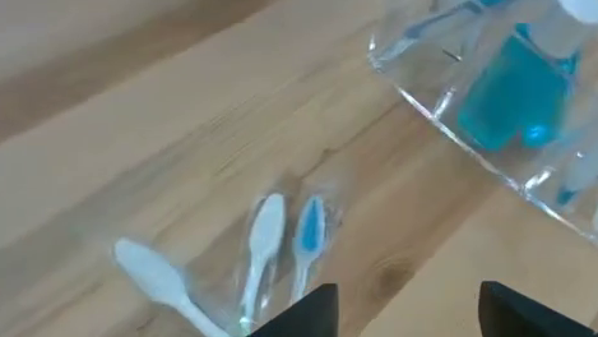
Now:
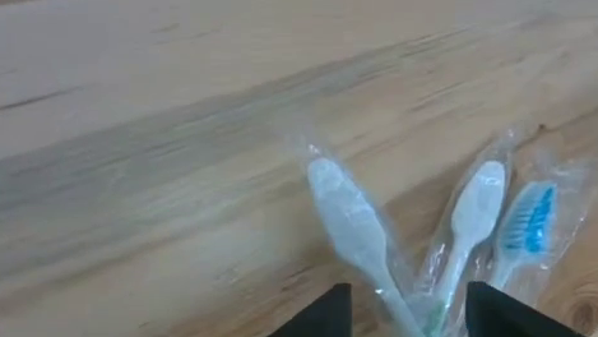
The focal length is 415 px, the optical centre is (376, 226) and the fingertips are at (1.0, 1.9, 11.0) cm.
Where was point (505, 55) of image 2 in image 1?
[290, 105]
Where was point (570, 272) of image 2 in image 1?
[370, 252]
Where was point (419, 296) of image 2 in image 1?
[235, 306]
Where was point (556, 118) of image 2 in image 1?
[339, 140]
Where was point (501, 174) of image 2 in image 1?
[280, 202]
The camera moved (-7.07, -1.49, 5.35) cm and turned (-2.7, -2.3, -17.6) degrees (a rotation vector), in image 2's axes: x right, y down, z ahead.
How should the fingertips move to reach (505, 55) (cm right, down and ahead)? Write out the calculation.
In image 1: (290, 105)
Lens distortion: small
Without the rotation = (290, 105) rotated by (2.7, 2.3, 17.6) degrees = (350, 66)
Parallax in x = 350 - 505 = -155 px
Pixels from centre = 350 - 376 = -26 px
Depth = (focal length * move right - pixels from centre * move ahead) / parallax = (415 * (-7.07) - (-26) * 5.35) / (-155) = (-2934.05 - (-139.1)) / (-155) = -2794.95 / (-155) = 18.0 cm
Right of the camera = (x - centre x) * depth / focal length = (505 - 376) * 18.0 / 415 = 5.6 cm
Down from the camera = (y - centre y) * depth / focal length = (55 - 226) * 18.0 / 415 = -7.4 cm
From the fingertips = (right, down, depth) - fingertips = (5.6, -7.4, 18.0) - (1.0, 1.9, 11.0) = (4.6, -9.3, 7.0) cm
Would closing now pinch that exact spot? no
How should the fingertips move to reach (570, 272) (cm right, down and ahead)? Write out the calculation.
In image 1: (370, 252)
Lens distortion: small
Without the rotation = (370, 252) rotated by (2.7, 2.3, 17.6) degrees = (382, 232)
Parallax in x = 382 - 570 = -188 px
Pixels from centre = 382 - 376 = 6 px
Depth = (focal length * move right - pixels from centre * move ahead) / parallax = (415 * (-7.07) - 6 * 5.35) / (-188) = (-2934.05 - 32.1) / (-188) = -2966.15 / (-188) = 15.8 cm
Right of the camera = (x - centre x) * depth / focal length = (570 - 376) * 15.8 / 415 = 7.4 cm
Down from the camera = (y - centre y) * depth / focal length = (272 - 226) * 15.8 / 415 = 1.8 cm
From the fingertips = (right, down, depth) - fingertips = (7.4, 1.8, 15.8) - (1.0, 1.9, 11.0) = (6.4, -0.1, 4.8) cm
Would closing now pinch that exact spot? no
